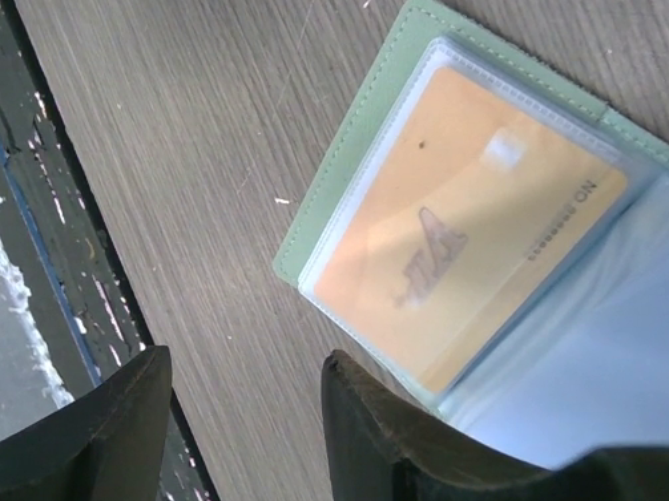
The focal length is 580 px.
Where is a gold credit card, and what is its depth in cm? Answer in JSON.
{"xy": [490, 194], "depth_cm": 15.0}
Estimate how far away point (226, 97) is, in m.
0.22
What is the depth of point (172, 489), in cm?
33.0
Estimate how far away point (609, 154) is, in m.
0.13
